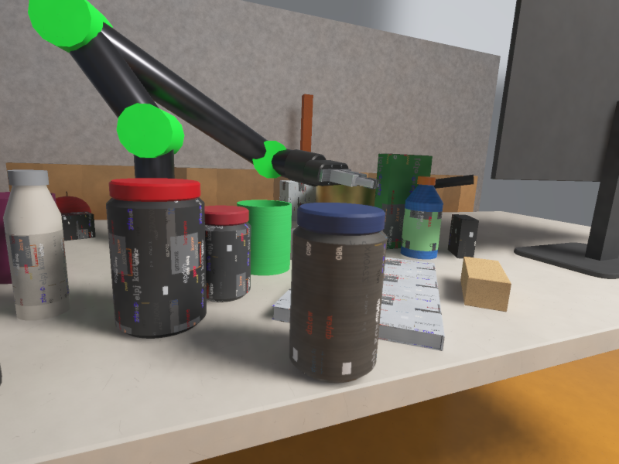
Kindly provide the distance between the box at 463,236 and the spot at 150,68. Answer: ~60.9 cm
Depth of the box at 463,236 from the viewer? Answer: ~62.3 cm
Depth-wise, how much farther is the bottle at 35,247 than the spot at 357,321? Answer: ~7.9 cm
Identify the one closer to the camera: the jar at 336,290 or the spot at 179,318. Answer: The jar at 336,290
